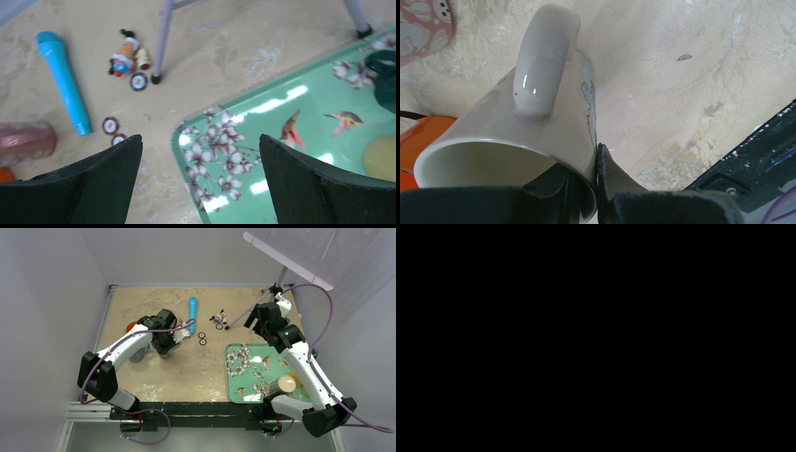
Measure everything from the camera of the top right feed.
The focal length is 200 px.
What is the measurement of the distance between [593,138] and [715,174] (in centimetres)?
25.7

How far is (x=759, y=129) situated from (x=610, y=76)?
0.654 ft

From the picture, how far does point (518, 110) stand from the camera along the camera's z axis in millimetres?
83

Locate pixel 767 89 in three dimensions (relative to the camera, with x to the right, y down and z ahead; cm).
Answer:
(18.3, -2.7, 21.8)

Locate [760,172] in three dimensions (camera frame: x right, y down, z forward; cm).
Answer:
(22.7, 8.4, 28.3)

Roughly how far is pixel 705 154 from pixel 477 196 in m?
0.296

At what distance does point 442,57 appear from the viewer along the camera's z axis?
210 mm

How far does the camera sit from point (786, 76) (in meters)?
0.209

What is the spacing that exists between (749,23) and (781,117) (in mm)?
128

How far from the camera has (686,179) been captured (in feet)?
1.004

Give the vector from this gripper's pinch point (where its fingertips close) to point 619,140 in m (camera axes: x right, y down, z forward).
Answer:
(0.033, 0.011, 0.118)

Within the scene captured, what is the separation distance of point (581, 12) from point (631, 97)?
102 millimetres

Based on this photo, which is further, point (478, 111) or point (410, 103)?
point (410, 103)

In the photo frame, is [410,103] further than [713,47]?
Yes

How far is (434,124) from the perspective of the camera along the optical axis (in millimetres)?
233

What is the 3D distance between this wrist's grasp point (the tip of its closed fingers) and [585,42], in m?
0.106

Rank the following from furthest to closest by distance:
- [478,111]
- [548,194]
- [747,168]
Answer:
[747,168] > [478,111] > [548,194]

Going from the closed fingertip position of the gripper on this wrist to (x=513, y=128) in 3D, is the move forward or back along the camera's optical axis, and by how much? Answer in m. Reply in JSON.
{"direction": "back", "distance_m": 0.068}

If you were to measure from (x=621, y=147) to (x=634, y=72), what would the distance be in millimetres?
108

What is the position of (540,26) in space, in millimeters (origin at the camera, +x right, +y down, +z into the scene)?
(-23, -33, 75)

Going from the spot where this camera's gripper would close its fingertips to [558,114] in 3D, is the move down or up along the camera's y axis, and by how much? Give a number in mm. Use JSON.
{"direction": "up", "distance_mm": 24}

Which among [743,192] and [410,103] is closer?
[410,103]

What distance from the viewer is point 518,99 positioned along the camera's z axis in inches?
3.17

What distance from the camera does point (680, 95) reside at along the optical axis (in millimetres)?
226

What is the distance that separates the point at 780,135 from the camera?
0.819ft

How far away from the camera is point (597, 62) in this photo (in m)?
0.207

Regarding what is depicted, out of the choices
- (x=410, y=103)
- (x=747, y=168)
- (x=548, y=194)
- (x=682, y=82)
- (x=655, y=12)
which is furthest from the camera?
(x=747, y=168)
